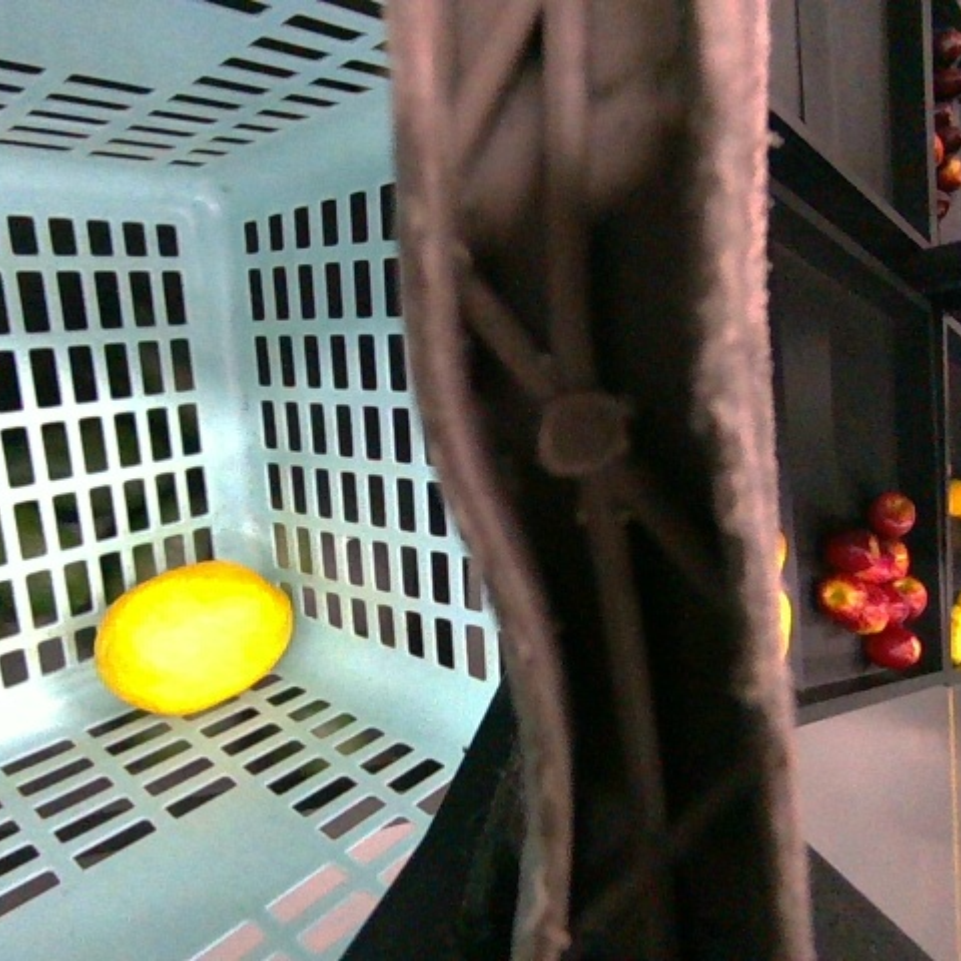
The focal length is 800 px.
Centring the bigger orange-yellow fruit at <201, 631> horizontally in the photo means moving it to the right.
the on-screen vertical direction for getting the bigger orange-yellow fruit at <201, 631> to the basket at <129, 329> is up
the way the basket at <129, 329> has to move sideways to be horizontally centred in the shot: right.
